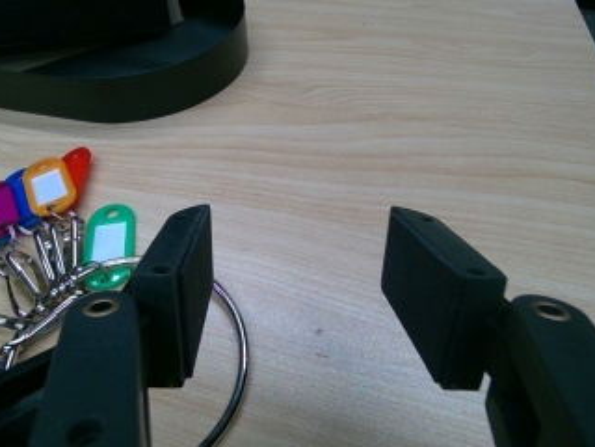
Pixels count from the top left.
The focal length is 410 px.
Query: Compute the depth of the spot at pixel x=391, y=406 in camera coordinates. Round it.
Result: about 5 in
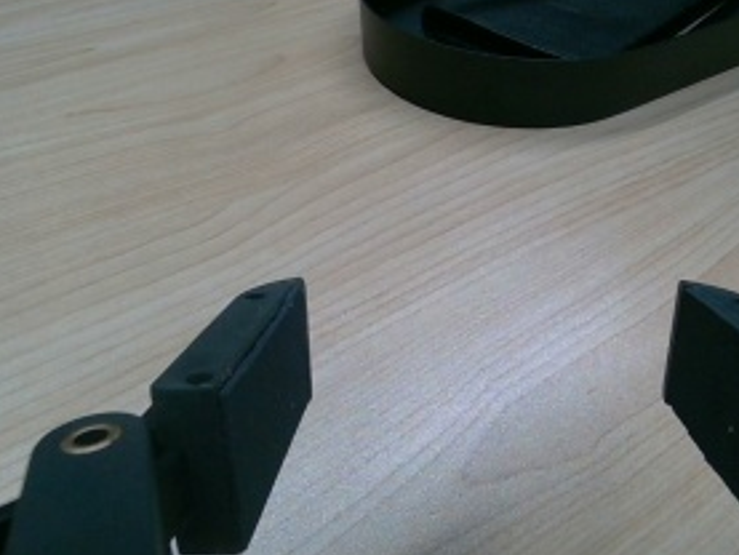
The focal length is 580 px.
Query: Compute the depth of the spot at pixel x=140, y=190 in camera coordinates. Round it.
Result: about 9 in
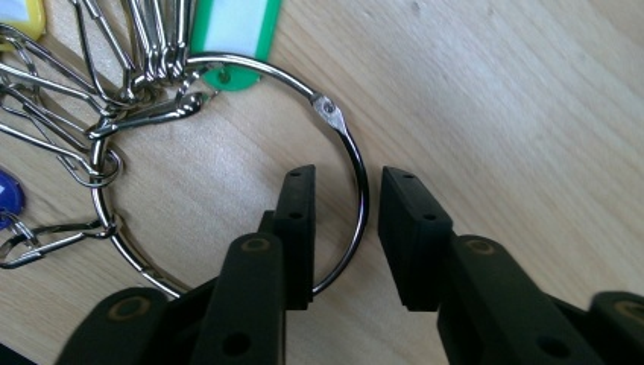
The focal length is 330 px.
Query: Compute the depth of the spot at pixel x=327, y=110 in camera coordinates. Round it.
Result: about 4 in
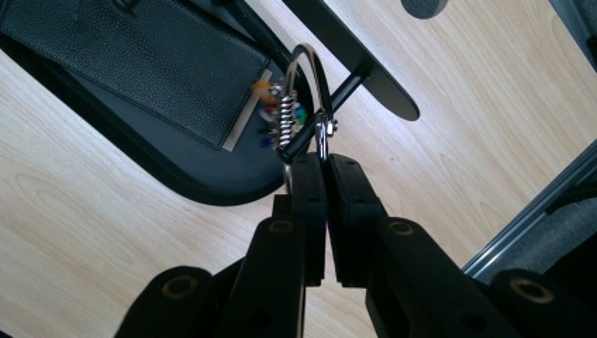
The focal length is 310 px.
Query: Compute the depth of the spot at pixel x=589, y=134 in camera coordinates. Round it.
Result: about 13 in
